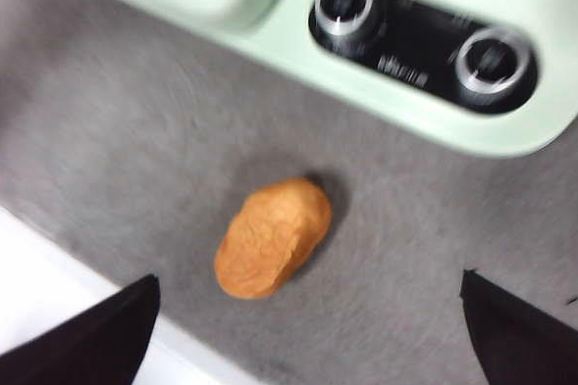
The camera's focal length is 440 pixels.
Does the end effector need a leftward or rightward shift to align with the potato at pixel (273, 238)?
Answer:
Left.
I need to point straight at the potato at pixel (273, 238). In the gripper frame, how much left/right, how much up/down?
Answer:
Left: 2.4 cm, down: 6.1 cm.
